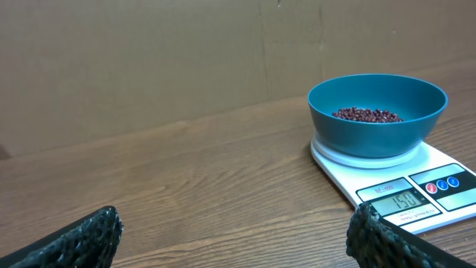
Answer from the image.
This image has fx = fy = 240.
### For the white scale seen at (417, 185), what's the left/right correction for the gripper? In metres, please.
0.213 to the right

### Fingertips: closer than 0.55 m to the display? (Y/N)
Y

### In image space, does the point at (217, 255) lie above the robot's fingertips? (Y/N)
N

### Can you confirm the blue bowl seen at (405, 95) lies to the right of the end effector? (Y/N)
Y

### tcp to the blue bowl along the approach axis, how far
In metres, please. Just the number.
0.281

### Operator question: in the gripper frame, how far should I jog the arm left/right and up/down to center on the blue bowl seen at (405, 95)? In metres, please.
0.251 to the right, 0.034 down

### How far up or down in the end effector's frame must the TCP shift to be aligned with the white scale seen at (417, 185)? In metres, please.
0.108 down

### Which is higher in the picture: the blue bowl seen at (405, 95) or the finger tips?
the blue bowl seen at (405, 95)

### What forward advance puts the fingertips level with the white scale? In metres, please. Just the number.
0.160

